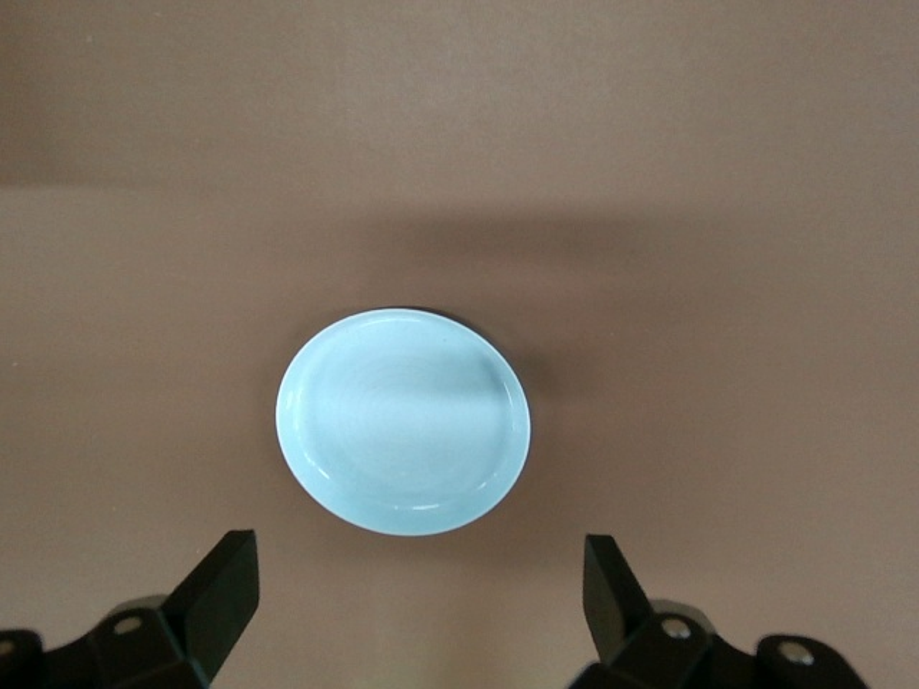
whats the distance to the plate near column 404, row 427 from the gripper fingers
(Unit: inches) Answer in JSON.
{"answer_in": 10.1}
